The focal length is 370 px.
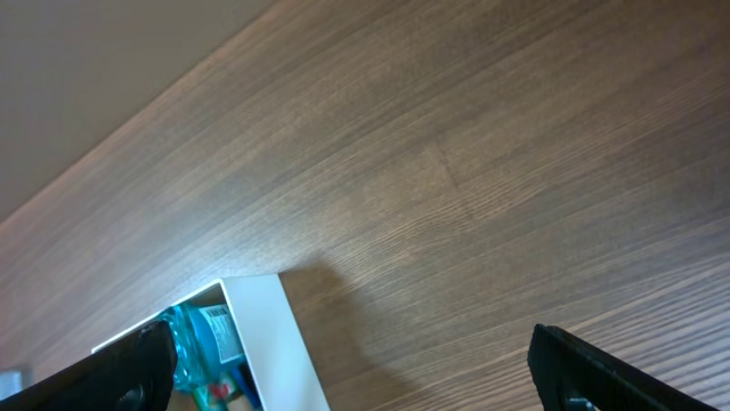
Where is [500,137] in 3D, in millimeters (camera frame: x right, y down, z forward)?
(141, -68, 377)

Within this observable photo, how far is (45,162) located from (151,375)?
2.174ft

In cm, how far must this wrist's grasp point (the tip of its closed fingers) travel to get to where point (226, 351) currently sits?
30.4

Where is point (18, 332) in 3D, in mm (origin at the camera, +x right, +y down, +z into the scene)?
(-545, 204, 583)

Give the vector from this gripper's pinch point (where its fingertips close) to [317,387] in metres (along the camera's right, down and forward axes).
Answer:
(-0.047, 0.164, 0.305)

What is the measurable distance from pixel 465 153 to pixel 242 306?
27.4cm

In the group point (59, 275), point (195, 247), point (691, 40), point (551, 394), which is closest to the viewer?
point (551, 394)

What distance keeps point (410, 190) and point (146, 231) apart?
1.245 feet

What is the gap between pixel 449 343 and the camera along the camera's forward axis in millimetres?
368

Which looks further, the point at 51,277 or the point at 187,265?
the point at 51,277

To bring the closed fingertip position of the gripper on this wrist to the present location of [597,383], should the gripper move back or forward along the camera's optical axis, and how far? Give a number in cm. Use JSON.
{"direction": "back", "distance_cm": 2.3}

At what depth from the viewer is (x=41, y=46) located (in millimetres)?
411

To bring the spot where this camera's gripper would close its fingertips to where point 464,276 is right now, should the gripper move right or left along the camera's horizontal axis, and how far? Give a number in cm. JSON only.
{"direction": "right", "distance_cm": 10.4}

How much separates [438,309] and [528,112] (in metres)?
0.219

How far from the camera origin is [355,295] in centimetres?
40.6

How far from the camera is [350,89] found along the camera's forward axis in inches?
17.33

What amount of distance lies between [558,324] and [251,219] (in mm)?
355

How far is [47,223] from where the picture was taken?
59.4 cm

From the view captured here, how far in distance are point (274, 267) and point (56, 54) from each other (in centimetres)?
35.4

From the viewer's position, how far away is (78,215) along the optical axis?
1.877 ft

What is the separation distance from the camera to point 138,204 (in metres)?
0.531

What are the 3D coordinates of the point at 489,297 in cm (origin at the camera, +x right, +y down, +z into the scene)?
(12.5, 9.1, 36.1)

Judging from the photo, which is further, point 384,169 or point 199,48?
point 199,48

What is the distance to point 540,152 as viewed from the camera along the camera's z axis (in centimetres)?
36.2

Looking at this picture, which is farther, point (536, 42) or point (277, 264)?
point (277, 264)

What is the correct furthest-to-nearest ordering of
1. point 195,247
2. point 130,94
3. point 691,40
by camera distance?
point 130,94
point 195,247
point 691,40

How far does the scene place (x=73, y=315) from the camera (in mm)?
548
